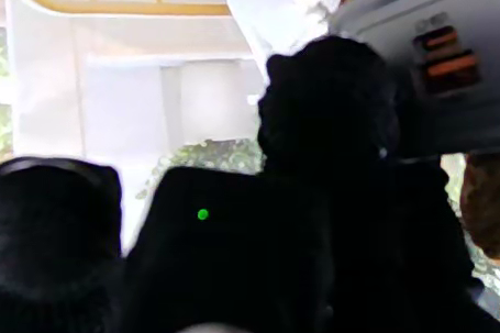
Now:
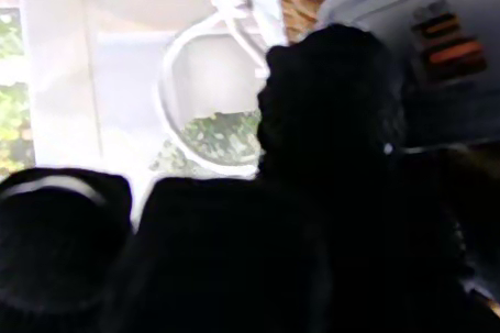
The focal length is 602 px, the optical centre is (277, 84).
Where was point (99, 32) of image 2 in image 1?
[88, 54]
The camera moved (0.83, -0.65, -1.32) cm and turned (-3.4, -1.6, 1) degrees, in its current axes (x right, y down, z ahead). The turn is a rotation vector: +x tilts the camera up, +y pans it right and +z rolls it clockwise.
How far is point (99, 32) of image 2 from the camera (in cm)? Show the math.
Match in image 1: (88, 54)
Lens distortion: small
Corrected for the turn = (88, 54) rotated by (3.4, 1.6, -1) degrees = (105, 22)
Shift in y = 22 − 32 = -10 px
Pixels from centre = 22 − 84 = -62 px
Depth = (focal length × move down − pixels from centre × move ahead) / shift = (602 × (-0.65) − (-62) × (-1.32)) / (-10) = (-391.3 − 81.84) / (-10) = -473.14 / (-10) = 47.3 cm
